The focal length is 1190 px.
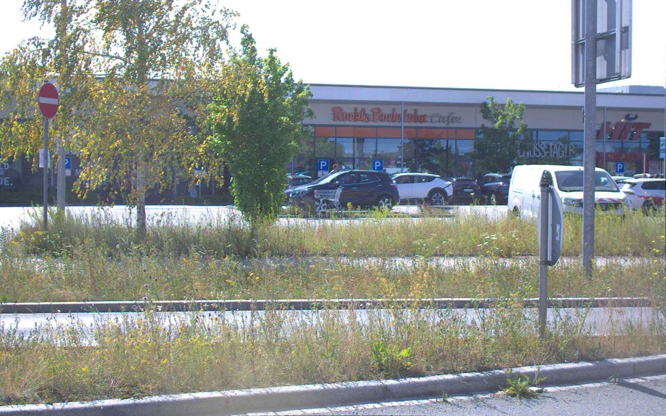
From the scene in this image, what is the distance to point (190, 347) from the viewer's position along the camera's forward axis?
7.76m

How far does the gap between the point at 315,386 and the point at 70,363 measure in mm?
1531

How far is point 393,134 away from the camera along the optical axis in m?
70.9

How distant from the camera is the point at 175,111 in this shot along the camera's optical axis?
69.0 feet

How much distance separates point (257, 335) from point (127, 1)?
43.1ft

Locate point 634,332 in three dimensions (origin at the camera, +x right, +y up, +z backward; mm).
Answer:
(2382, -1001, -9306)

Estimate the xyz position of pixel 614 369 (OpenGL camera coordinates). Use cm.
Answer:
(198, -115, -831)

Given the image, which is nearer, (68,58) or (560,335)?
(560,335)

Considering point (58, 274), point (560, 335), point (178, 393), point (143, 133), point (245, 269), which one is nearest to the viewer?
point (178, 393)

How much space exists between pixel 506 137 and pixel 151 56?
158 feet

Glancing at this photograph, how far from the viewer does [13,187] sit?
58964mm

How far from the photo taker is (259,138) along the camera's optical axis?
26528 millimetres

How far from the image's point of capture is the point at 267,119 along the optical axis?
26208mm

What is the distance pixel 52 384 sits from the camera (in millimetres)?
7161

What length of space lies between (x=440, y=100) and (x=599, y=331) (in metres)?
58.3

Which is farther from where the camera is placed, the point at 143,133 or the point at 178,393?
the point at 143,133

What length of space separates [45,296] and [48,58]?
8.35 meters

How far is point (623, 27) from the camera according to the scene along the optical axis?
50.3 ft

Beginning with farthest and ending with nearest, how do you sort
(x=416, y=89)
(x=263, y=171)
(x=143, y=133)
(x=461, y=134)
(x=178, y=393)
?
1. (x=461, y=134)
2. (x=416, y=89)
3. (x=263, y=171)
4. (x=143, y=133)
5. (x=178, y=393)

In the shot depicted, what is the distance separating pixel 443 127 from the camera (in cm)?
7176

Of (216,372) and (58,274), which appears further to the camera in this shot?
(58,274)

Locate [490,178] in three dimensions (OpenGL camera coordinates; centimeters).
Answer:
(804, 126, -5990)

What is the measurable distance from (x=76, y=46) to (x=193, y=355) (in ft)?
46.7
